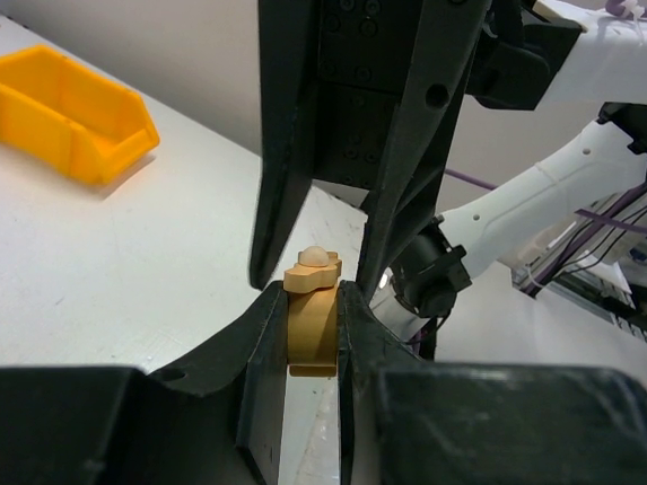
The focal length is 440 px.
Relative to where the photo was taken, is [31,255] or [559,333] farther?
[559,333]

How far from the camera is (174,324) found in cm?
44.6

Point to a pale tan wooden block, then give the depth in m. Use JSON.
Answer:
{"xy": [311, 329], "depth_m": 0.130}

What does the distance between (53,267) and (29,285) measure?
0.097ft

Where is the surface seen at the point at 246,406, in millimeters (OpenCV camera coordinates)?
(-12, 25, 67)

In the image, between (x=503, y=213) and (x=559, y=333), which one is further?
(x=559, y=333)

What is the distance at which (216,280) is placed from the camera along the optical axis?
0.51m

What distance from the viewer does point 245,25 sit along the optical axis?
0.69 meters

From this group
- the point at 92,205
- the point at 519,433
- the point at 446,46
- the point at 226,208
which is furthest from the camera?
the point at 226,208

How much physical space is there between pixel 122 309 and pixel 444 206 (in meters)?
0.58

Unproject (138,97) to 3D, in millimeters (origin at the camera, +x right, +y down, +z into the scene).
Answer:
(-242, -190, 575)

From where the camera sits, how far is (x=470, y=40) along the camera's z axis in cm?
14.2

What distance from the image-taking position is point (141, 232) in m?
0.51

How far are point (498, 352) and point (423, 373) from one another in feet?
2.21

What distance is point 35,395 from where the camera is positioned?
1.31 inches

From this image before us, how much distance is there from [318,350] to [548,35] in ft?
0.79

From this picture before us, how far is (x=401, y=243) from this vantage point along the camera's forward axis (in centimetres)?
18.4

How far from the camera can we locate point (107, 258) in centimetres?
46.9
